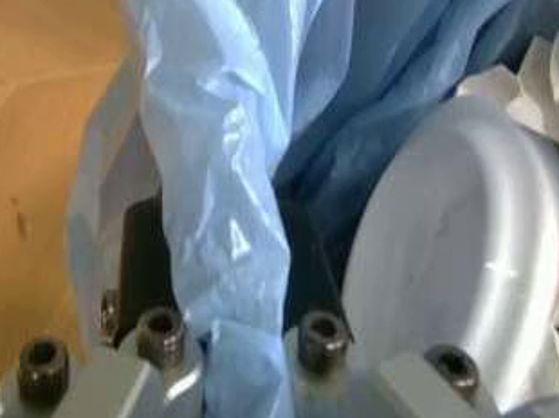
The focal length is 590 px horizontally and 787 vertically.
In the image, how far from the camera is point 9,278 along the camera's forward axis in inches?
17.97

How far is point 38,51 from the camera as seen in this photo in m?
0.561

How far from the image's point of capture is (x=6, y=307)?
446mm

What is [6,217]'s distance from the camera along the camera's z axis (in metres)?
0.477

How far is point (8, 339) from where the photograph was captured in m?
0.436
